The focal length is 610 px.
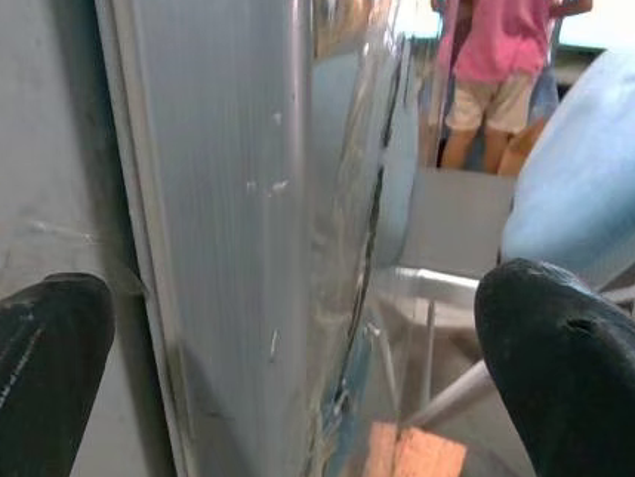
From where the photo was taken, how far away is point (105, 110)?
0.103 meters

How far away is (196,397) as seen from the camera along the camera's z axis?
132mm

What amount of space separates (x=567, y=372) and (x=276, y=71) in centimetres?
6.2

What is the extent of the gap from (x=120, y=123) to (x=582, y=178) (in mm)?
769

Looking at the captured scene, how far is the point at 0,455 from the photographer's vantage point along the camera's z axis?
2.36 inches

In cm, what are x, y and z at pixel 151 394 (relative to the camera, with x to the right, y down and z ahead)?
(-4.1, 3.8, 14.4)

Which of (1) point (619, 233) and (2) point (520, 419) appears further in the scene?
(1) point (619, 233)

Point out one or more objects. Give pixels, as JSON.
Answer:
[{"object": "person", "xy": [511, 17]}]

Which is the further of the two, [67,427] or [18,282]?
[18,282]

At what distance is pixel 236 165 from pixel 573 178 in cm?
77.3

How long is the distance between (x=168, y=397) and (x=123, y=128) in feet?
0.210

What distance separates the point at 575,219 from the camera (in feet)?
2.406

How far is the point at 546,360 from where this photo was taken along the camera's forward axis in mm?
81

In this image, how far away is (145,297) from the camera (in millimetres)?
116

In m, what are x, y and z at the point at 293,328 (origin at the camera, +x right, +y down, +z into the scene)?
(-0.005, 0.019, 0.126)

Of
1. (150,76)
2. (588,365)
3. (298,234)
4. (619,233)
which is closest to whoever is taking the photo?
(588,365)

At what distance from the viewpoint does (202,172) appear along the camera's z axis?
10.3 centimetres

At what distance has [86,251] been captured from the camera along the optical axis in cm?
11.2
